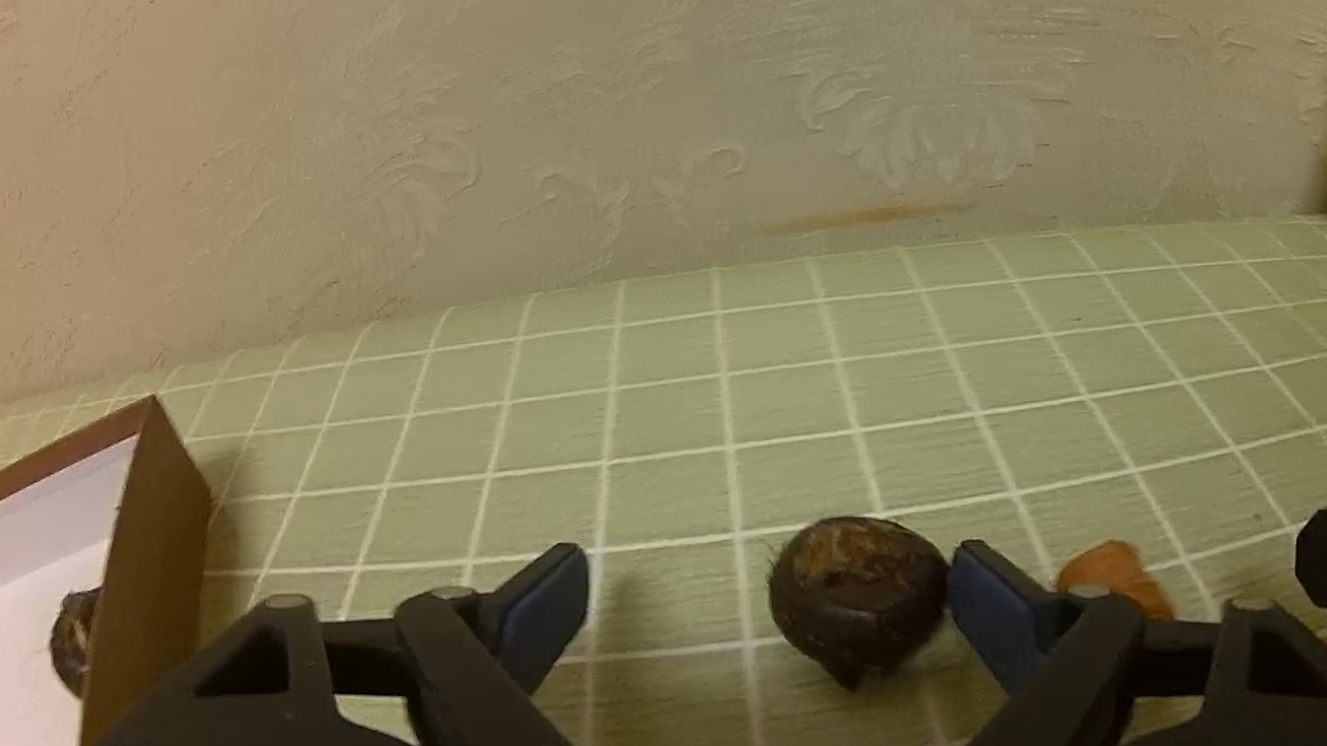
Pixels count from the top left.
Question: Could you tell me whether the dark brown round fruit at (853, 589) would fit into a gap 6.3 centimetres wide?
A. No B. Yes
Answer: B.

Question: What depth does the camera see the dark brown round fruit at (853, 589) at?
A. 13.5 centimetres B. 56.8 centimetres C. 27.7 centimetres D. 6.6 centimetres
Answer: A.

